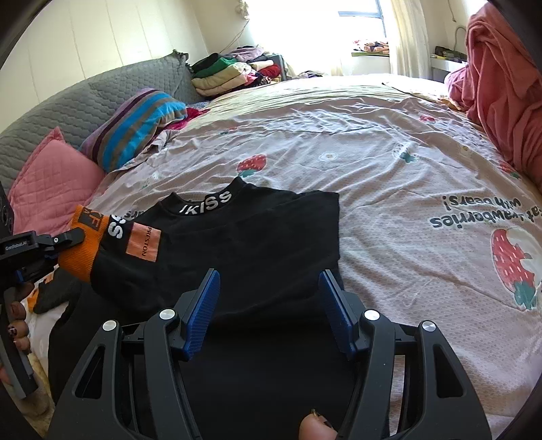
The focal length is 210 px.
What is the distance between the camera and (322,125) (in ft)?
1.45

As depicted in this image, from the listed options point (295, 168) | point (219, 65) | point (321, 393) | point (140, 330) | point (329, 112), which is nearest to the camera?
point (140, 330)

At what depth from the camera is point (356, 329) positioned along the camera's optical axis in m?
0.07

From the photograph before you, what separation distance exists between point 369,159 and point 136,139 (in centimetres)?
82.6

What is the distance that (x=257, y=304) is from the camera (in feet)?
0.57

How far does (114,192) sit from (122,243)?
400 mm

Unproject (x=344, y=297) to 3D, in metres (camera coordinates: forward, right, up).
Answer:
(0.089, 0.035, -0.035)

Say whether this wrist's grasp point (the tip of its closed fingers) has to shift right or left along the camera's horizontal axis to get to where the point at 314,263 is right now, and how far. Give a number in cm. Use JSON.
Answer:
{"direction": "right", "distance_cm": 4.0}

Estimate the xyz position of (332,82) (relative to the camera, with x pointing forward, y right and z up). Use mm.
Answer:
(1003, 378, 844)

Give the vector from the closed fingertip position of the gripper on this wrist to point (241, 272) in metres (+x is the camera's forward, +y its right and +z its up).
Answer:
(0.075, -0.029, -0.014)

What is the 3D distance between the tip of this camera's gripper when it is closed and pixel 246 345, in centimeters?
6.7

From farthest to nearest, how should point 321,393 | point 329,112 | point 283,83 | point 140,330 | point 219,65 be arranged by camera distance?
point 219,65, point 283,83, point 329,112, point 321,393, point 140,330

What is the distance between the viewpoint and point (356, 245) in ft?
0.66

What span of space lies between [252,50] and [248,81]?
0.69m

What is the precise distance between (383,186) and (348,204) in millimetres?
64

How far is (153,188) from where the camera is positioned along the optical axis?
39.6 cm

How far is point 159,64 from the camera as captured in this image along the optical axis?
3.660ft

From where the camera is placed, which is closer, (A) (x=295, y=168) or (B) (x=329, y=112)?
(A) (x=295, y=168)

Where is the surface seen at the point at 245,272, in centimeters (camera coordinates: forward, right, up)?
(20.3, -2.4, -5.0)

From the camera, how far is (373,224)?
21.5 cm

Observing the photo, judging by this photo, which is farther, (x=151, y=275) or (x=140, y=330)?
(x=151, y=275)

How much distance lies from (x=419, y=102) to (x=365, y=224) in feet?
1.83

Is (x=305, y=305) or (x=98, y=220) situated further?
(x=98, y=220)

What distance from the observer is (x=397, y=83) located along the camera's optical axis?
83.7 centimetres

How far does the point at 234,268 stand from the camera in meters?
0.21

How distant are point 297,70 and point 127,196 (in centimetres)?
253.2

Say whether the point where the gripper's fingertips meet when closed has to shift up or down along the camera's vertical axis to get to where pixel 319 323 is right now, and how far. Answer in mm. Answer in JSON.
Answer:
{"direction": "down", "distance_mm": 43}
